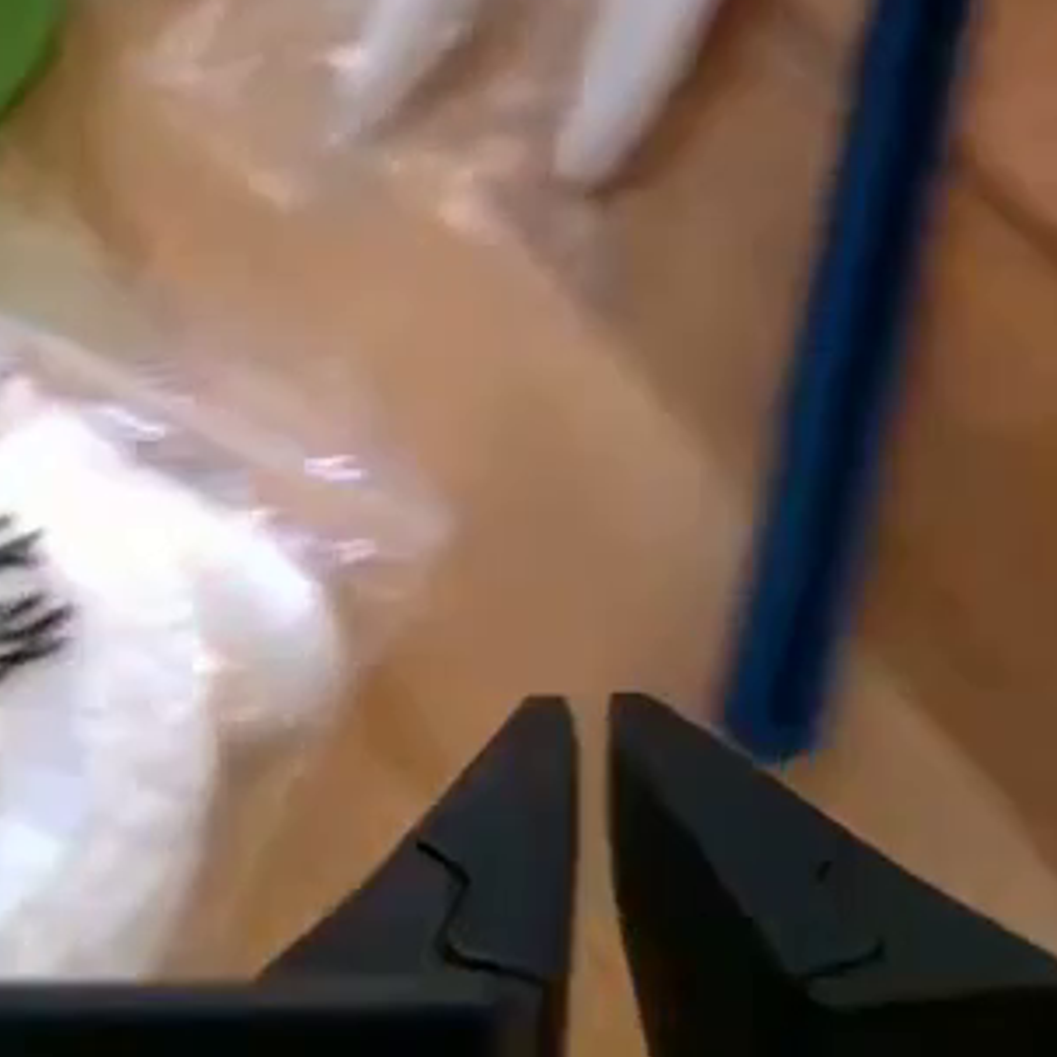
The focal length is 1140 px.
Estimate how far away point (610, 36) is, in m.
0.128
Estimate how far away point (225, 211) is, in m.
0.147
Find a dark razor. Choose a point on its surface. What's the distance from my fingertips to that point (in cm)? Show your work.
Where the fingertips would meet: pixel (605, 732), depth ~ 10.9 cm
Dark razor: pixel (841, 327), depth ~ 12.1 cm
Ahead = object depth - fingertip depth = 12.1 - 10.9 = 1.2 cm
Right of the fingertips ~ 2.6 cm
Down from the fingertips ~ -4.1 cm
Total distance = sqrt(ahead**2 + right**2 + down**2) = sqrt(1.2**2 + 2.6**2 + (-4.1)**2) = 5.0 cm
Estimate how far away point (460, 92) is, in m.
0.139
